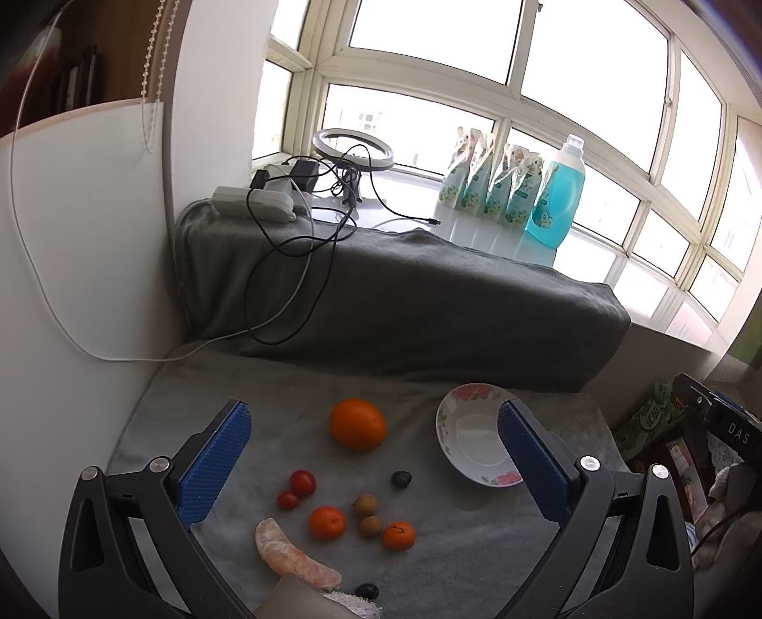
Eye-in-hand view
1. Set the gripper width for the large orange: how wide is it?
3.1 inches.
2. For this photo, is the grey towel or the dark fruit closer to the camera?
The dark fruit.
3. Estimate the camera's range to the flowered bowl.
15.9 inches.
